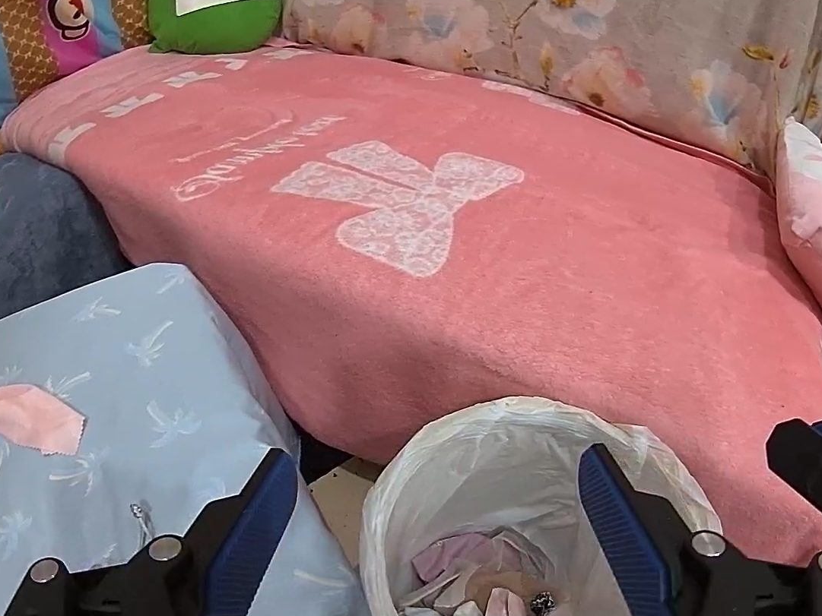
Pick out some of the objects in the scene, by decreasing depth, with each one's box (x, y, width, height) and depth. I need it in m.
fabric scrap: [412, 531, 132, 53]; 0.447 m
pink cloth piece: [412, 532, 79, 52]; 0.435 m
fabric scrap: [466, 570, 82, 40]; 0.409 m

